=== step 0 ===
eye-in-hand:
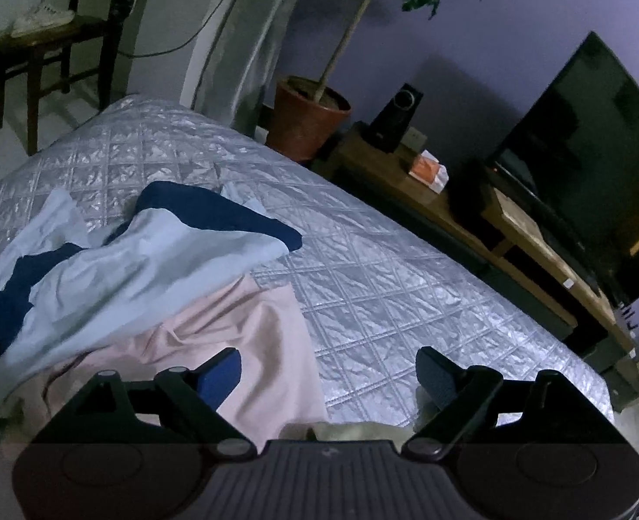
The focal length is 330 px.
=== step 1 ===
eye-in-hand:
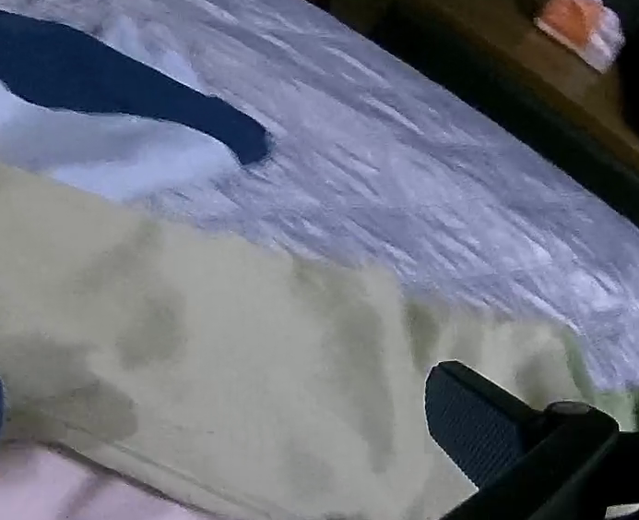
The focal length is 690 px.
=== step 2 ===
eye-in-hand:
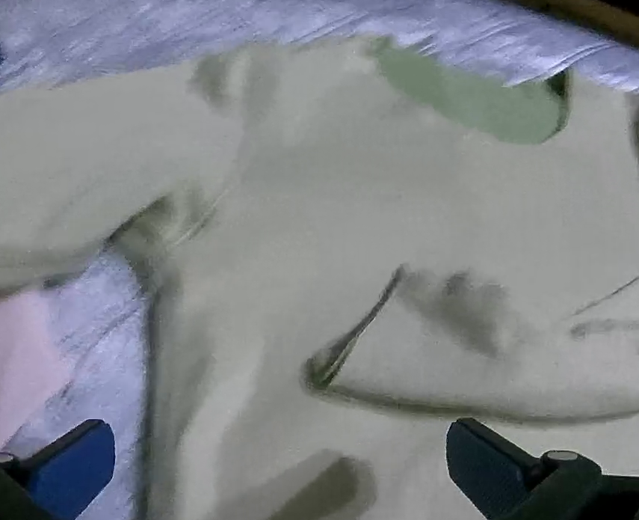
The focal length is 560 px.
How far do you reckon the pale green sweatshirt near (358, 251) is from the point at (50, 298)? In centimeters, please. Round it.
approx. 13 centimeters
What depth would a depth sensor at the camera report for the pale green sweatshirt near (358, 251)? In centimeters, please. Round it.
approx. 23 centimeters
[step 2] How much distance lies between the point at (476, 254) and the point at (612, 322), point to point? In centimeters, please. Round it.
approx. 7 centimeters
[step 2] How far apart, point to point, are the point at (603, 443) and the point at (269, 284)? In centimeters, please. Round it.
approx. 15 centimeters
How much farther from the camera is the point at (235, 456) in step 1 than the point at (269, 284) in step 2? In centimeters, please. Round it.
4 centimeters
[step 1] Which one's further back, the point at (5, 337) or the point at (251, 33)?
the point at (251, 33)
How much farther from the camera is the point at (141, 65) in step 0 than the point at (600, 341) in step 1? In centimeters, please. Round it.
44 centimeters
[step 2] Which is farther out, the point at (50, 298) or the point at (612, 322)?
the point at (612, 322)
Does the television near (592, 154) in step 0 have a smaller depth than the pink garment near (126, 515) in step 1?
no
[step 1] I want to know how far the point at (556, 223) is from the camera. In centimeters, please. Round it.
approx. 46 centimeters
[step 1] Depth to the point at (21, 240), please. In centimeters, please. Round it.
approx. 23 centimeters
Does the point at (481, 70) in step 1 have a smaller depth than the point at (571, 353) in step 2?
no
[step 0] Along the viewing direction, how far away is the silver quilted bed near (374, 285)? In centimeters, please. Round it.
approx. 41 centimeters
